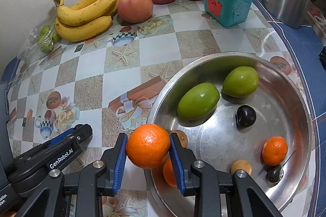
Query: Before I pick it up, is the bright orange round mandarin at (148, 145) wider than 2 cm?
Result: yes
Query: I need to know which is nearer the camera, the bright orange round mandarin at (148, 145) or the tan round fruit at (241, 166). Reply in plain English.
Result: The closer one is the bright orange round mandarin.
